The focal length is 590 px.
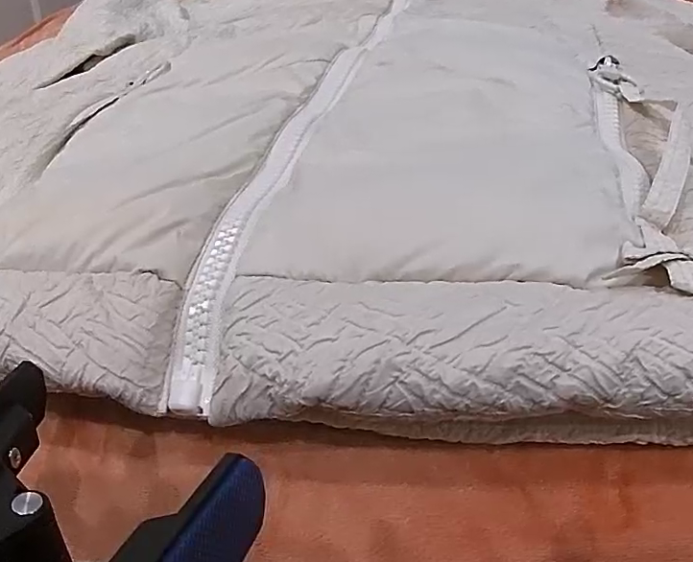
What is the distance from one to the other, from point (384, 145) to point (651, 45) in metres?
0.249

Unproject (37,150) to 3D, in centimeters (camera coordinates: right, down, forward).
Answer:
(-17.5, -6.9, 29.0)

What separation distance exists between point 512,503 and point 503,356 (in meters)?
0.051

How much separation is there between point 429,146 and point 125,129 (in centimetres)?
15.8

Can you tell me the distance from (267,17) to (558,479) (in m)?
0.449

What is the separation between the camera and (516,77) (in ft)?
0.901

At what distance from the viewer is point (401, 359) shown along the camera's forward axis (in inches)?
5.53

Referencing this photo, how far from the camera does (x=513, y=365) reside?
13.3cm

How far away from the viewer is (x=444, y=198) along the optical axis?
19.0cm

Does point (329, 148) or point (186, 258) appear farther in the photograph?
point (329, 148)

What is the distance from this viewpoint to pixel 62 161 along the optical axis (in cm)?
26.7

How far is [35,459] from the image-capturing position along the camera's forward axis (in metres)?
0.192

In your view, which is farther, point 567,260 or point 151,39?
point 151,39

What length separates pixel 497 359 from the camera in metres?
0.135

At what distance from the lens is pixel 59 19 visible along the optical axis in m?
0.754

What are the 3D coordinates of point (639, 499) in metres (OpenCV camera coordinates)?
(0.082, 0.065, 0.147)

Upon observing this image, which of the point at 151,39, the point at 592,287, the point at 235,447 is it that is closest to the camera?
the point at 592,287

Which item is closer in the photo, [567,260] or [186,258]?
[567,260]

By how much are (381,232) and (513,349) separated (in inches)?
2.42

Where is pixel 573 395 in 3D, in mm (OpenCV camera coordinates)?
(53, 27, 130)

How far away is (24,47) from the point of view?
66.2 centimetres

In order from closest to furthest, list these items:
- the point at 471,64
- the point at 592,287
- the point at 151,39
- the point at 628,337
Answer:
the point at 628,337 → the point at 592,287 → the point at 471,64 → the point at 151,39

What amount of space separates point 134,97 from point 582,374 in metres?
0.287
